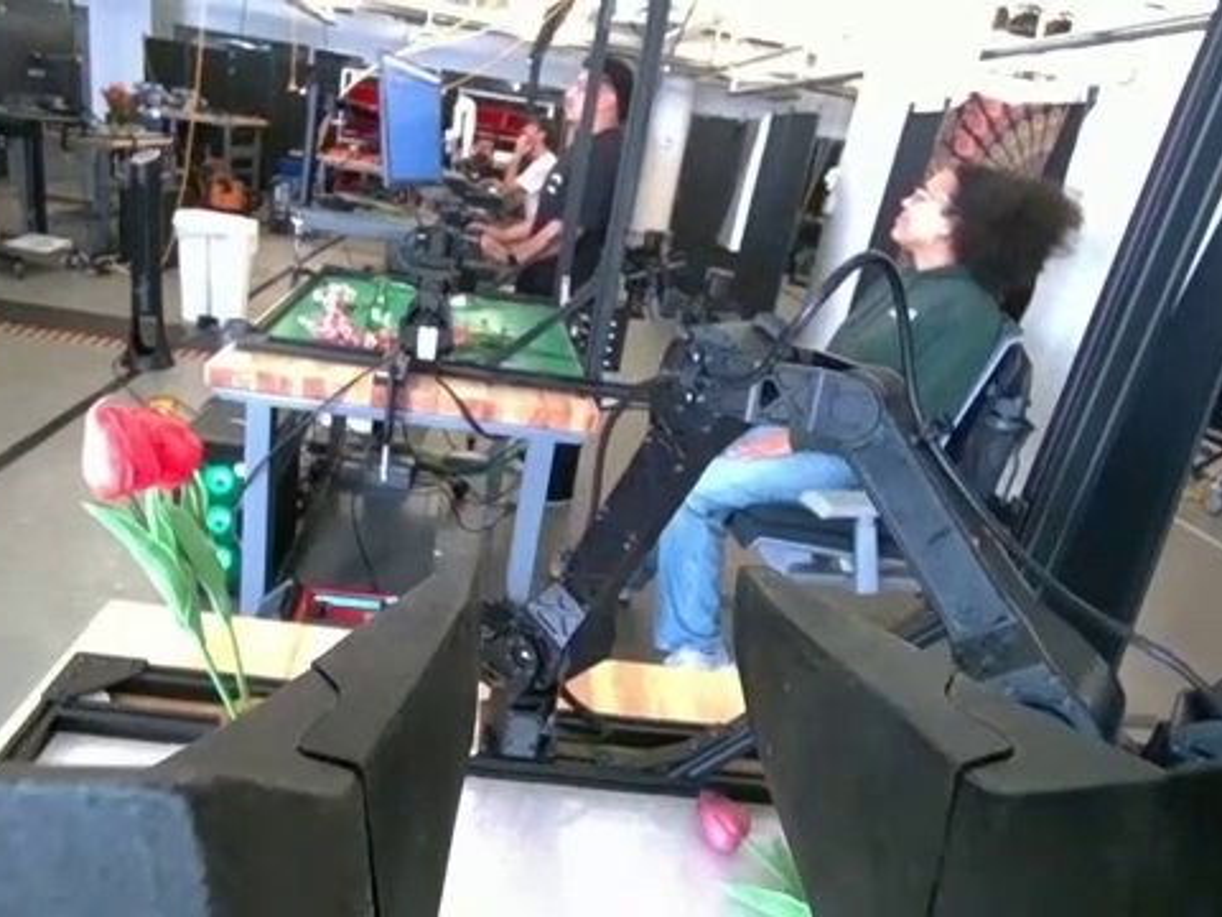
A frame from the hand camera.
[request] If the leaf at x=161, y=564 swapped spots with whatever lies at the centre of the frame, would the centre item head left or right? Return JSON.
[reply] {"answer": "left"}
[request] If you ran np.flipud on the photo, which side would the leaf appear on, left or right? Return JSON.
[reply] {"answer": "left"}
